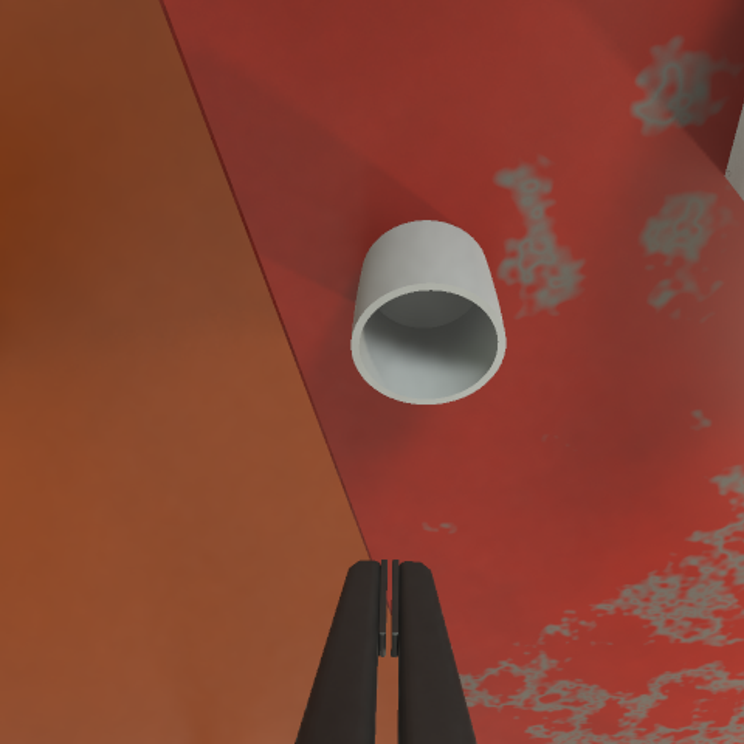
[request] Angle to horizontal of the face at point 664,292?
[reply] 0 deg
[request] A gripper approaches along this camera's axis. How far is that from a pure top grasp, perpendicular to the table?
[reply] 40 deg
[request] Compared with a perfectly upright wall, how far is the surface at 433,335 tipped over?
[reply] 5 deg
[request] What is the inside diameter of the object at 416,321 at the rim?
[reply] 4.8 centimetres
